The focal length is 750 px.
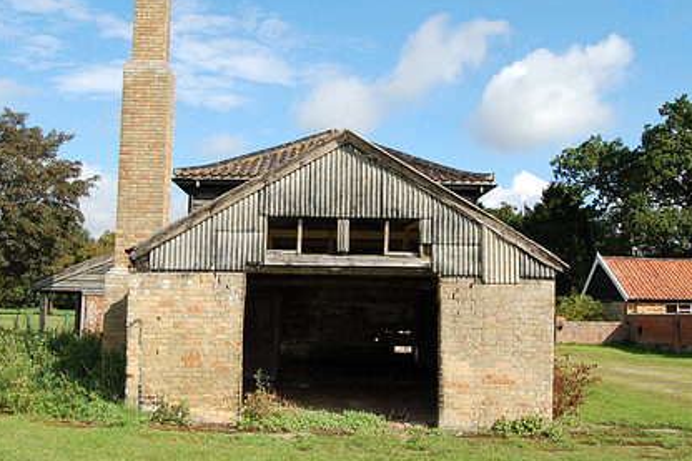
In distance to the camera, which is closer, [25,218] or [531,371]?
[531,371]

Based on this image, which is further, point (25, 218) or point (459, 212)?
point (25, 218)

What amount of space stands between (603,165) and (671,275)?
13912 mm

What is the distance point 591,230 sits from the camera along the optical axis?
5036cm

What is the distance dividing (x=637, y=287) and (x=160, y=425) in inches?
1221

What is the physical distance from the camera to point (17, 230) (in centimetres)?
2908

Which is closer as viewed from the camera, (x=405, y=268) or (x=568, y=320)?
(x=405, y=268)

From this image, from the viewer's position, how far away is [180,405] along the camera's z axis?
12911 millimetres

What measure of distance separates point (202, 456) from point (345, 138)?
5757mm

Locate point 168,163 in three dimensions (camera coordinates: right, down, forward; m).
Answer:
(-3.61, -1.36, 15.15)

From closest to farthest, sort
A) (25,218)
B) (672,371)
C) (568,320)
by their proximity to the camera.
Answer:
1. (672,371)
2. (25,218)
3. (568,320)

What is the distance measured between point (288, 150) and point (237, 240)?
224 inches

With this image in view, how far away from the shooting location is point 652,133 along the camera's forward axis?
48.2 meters

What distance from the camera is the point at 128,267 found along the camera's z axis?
14505 millimetres

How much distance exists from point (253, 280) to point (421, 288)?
4344 millimetres

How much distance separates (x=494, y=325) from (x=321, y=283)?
6944mm

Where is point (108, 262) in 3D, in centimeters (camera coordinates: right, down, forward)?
(-716, 95, 2258)

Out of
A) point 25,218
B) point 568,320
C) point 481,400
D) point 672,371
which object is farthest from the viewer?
point 568,320

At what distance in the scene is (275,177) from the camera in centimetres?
1309

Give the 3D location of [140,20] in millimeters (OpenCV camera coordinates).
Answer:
(-4263, -4346, 15260)

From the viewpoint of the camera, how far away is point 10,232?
94.6 ft

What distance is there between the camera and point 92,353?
1562 cm

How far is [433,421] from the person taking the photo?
1383 centimetres
